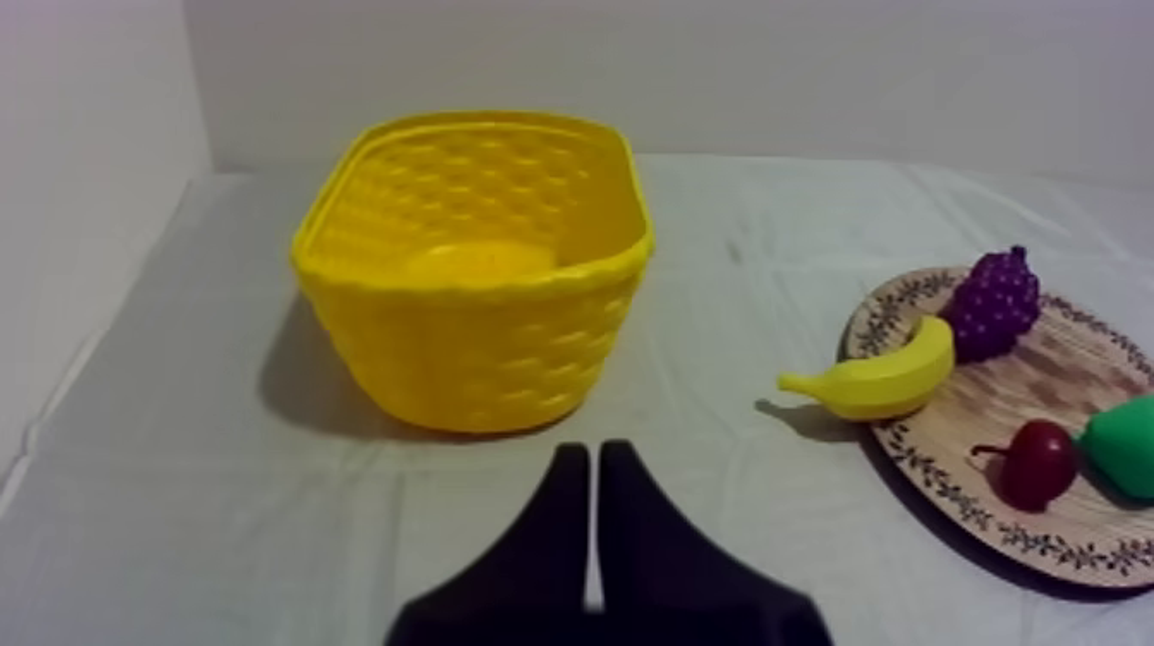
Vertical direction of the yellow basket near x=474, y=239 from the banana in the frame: up
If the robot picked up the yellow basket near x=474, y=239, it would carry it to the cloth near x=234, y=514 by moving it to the left in the frame.
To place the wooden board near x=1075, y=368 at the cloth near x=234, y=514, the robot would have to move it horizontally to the left in the image.
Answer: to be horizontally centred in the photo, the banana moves left.
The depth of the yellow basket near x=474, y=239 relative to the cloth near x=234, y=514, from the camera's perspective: farther.
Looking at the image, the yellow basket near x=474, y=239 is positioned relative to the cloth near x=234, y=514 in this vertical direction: up.
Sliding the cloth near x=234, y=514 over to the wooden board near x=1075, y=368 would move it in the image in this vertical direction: up.
